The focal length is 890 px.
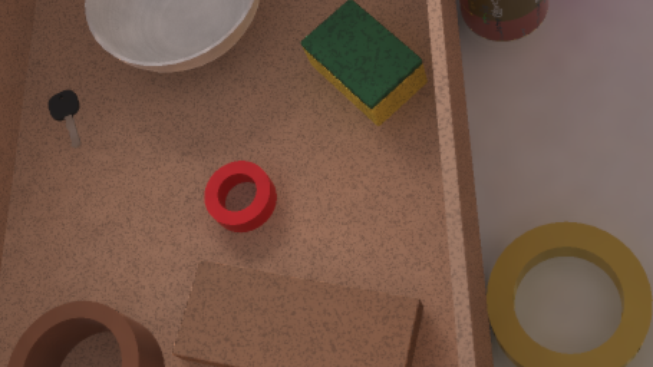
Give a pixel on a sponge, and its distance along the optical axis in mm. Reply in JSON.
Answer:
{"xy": [365, 62], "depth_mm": 700}

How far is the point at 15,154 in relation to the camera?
31.02 inches

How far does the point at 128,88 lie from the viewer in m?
0.789

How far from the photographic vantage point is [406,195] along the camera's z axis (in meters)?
0.692

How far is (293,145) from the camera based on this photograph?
0.731m

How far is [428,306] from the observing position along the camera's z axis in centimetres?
65.6

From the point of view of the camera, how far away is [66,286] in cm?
73.1
